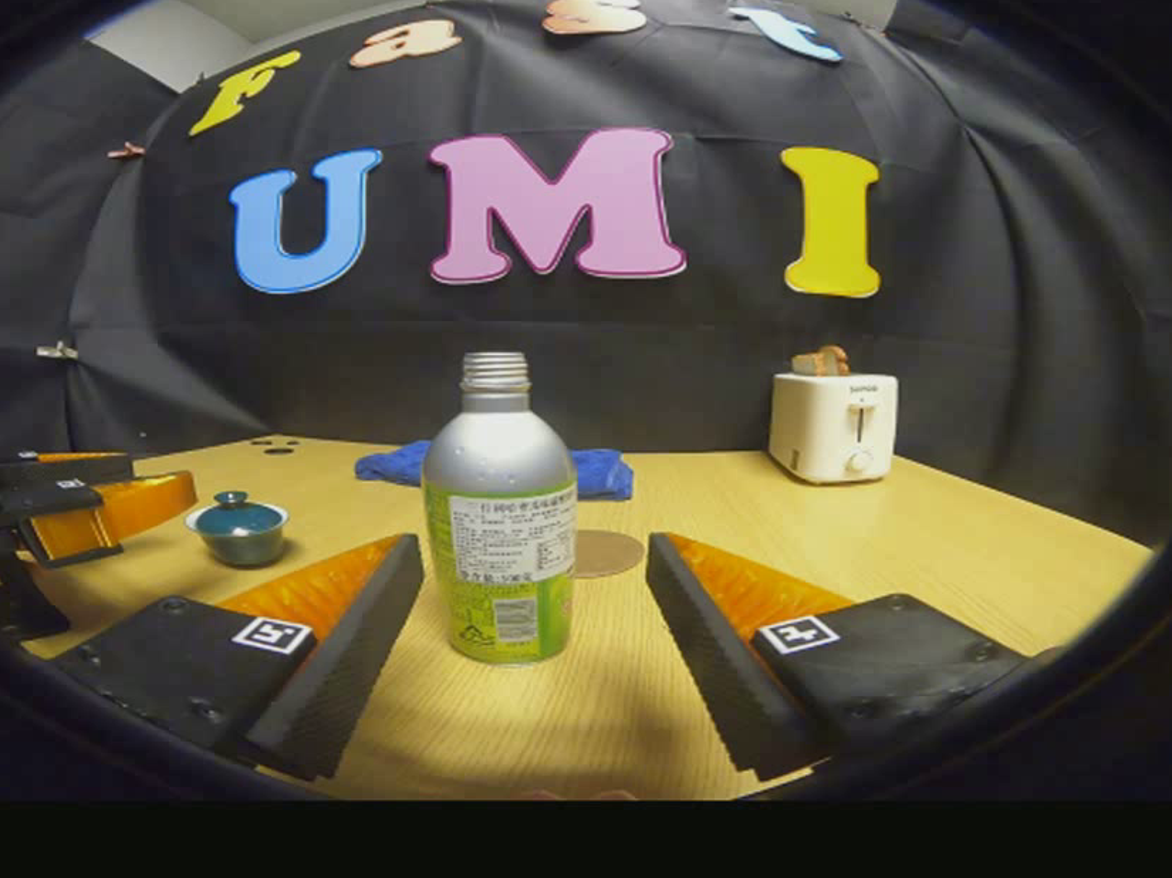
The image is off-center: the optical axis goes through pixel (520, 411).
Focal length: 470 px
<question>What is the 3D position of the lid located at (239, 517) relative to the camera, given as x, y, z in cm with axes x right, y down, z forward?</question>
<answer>(-22.4, 9.5, 31.2)</answer>
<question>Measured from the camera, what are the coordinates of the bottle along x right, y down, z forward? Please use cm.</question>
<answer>(-0.9, 2.9, 18.5)</answer>
